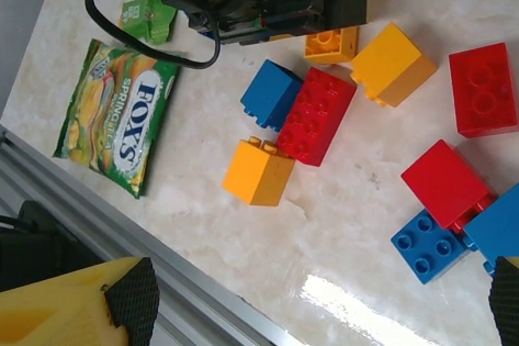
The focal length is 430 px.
Compared with the blue brick seen at 428,247, the blue lego seen at 268,100 sits to the left in the photo.
In image terms, the vertical direction the blue lego seen at 268,100 must move to reach the blue brick seen at 428,247 is down.
